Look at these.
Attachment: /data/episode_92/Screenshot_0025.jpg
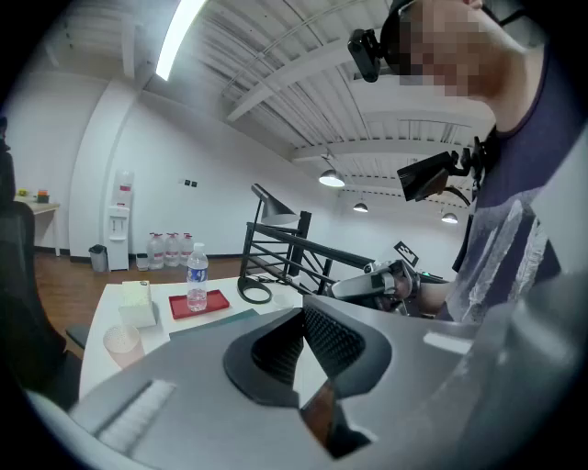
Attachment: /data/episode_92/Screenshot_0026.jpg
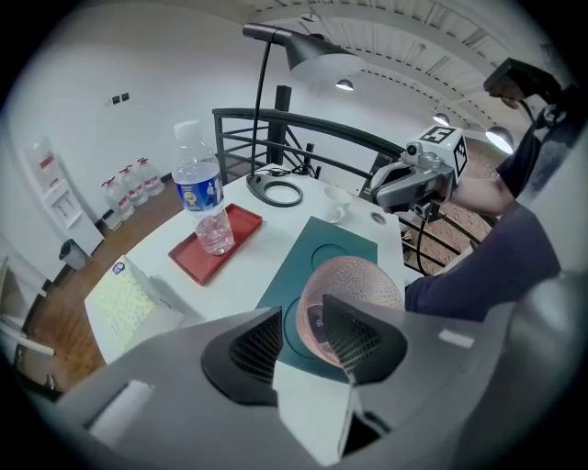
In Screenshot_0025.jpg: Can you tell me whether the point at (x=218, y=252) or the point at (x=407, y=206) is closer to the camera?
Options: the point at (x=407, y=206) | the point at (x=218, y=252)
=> the point at (x=218, y=252)
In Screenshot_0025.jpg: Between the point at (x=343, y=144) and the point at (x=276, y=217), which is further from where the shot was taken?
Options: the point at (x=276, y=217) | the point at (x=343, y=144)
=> the point at (x=343, y=144)
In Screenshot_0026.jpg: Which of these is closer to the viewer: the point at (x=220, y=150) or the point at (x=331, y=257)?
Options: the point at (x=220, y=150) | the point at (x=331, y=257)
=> the point at (x=331, y=257)
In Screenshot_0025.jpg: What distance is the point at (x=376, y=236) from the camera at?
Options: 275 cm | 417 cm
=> 417 cm
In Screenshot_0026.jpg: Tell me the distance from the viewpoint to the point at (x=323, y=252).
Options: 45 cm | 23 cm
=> 23 cm
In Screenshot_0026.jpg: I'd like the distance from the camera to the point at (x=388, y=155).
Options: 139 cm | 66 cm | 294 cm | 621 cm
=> 66 cm
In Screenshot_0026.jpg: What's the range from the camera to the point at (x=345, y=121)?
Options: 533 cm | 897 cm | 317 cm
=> 317 cm
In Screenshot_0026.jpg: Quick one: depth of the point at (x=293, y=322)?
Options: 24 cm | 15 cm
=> 15 cm
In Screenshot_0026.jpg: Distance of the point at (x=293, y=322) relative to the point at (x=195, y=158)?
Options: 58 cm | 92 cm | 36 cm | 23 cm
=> 23 cm
